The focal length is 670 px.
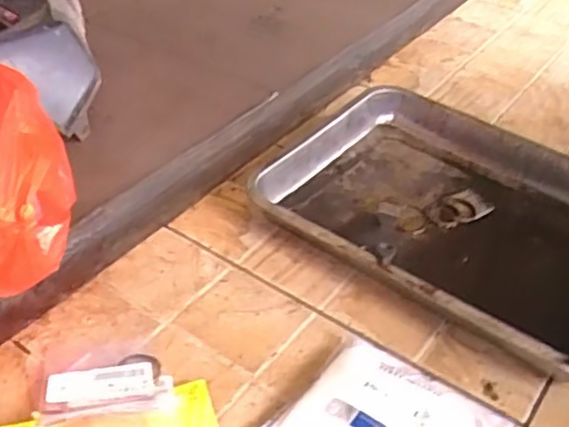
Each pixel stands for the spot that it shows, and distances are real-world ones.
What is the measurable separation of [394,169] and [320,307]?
0.247 metres

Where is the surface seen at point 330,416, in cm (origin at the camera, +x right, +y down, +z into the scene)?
(3.6, 15.7, 51.8)

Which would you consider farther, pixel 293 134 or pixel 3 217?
pixel 293 134

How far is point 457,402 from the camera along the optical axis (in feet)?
1.736

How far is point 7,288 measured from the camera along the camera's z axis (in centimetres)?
55.4

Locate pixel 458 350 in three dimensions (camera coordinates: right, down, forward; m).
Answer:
(0.157, 0.124, 0.615)

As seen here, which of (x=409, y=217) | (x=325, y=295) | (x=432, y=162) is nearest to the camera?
(x=325, y=295)

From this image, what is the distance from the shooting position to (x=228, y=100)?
0.915m

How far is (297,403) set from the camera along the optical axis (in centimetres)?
53.2

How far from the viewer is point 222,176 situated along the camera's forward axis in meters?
0.795

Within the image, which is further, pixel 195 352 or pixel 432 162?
pixel 432 162

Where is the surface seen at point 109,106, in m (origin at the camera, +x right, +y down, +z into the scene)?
(-0.238, -0.145, 0.908)

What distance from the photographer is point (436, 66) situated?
1.032m

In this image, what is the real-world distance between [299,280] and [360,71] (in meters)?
0.436

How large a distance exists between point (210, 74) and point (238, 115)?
0.468ft

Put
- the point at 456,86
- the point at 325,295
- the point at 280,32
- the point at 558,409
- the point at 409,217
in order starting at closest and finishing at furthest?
the point at 558,409, the point at 325,295, the point at 409,217, the point at 456,86, the point at 280,32

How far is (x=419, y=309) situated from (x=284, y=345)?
0.136 m

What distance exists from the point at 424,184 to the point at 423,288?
0.697 ft

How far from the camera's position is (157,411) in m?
0.501

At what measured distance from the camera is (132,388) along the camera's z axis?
1.794ft

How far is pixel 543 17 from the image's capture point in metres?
1.195

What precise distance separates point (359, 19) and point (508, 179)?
441mm

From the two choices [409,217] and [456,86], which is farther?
[456,86]
